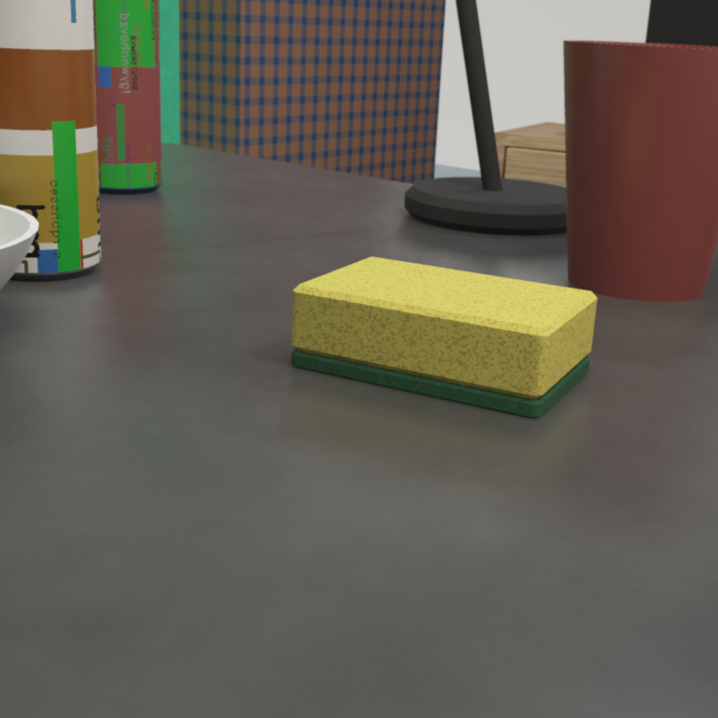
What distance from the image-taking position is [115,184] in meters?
0.671

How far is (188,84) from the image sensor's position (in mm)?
1612

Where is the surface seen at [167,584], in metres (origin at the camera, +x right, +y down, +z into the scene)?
(-0.041, 0.048, 0.225)

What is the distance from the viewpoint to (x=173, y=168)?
798 millimetres

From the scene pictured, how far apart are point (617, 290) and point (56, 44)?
0.265 metres

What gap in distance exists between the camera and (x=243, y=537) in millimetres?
246

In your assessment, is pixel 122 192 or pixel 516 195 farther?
pixel 122 192

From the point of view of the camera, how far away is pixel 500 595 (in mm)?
226

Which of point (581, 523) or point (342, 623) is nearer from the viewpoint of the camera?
point (342, 623)

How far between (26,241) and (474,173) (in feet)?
17.968

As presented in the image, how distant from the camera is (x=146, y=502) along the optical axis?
0.261m

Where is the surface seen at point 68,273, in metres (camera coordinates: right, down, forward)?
(-0.128, -0.038, 0.461)

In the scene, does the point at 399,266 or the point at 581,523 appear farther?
the point at 399,266

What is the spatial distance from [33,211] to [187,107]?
48.38 inches

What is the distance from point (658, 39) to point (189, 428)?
174.4cm

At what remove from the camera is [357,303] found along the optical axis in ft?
1.132

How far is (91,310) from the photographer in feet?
1.381
